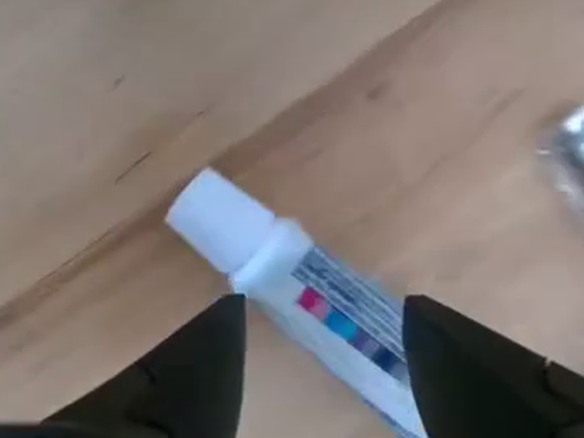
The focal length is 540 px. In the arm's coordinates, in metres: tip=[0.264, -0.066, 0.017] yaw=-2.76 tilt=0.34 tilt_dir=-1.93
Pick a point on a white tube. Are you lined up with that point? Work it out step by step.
White tube: at (315, 300)
Going straight down, the gripper lands at: (318, 315)
Error right in the picture ~ -0.001 m
Error up in the picture ~ 0.003 m
Picture right, in the arm's axes = (cos(yaw), sin(yaw)) = (cos(-2.76), sin(-2.76)) = (-0.928, -0.372)
Picture up, in the arm's axes = (-sin(yaw), cos(yaw)) = (0.372, -0.928)
Move = error right * picture right + error up * picture up = -0.001 * (-0.928, -0.372) + 0.003 * (0.372, -0.928) = (0.002, -0.002) m
Goal = tip + move = (0.264, -0.066) + (0.002, -0.002) = (0.266, -0.068) m
Distance to move = sqrt(0.002**2 + (-0.002)**2) = 0.003 m
Lined up (within 0.02 m)? 0.003 < 0.02, so yes
